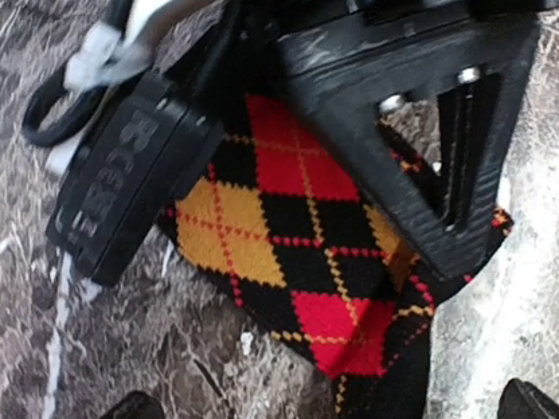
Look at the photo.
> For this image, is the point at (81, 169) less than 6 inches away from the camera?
yes
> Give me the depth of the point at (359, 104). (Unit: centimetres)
The estimated depth of the point at (359, 104) from the camera is 9.4 centimetres.
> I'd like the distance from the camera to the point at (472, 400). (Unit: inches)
The point at (472, 400) lies at roughly 5.7 inches from the camera.
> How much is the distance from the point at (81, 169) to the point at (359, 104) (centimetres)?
A straight line from the point at (81, 169) to the point at (359, 104) would be 6.2 centimetres long.
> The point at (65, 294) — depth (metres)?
Along the camera's viewing axis, the point at (65, 294) is 0.178 metres out.
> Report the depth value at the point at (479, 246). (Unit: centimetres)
From where the picture was taken, the point at (479, 246) is about 12.5 centimetres away.
